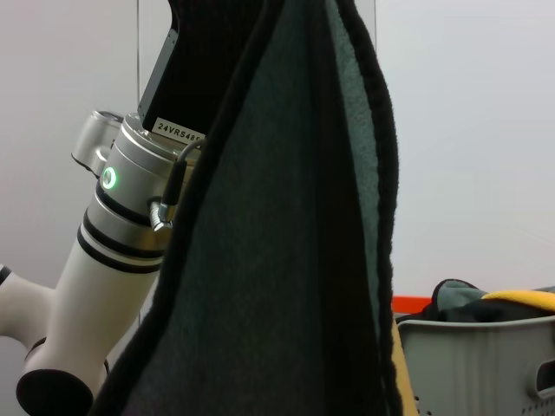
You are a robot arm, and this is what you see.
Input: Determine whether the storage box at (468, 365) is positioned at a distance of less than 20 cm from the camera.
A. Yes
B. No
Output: B.
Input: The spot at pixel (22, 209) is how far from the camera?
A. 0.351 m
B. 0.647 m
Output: B.
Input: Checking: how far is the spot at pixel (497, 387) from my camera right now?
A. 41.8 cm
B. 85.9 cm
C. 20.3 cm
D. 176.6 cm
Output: A.
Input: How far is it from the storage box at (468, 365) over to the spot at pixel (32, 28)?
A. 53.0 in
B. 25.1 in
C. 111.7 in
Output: B.
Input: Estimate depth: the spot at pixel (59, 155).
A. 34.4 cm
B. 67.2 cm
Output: B.
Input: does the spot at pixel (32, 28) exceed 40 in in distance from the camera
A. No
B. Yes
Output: A.
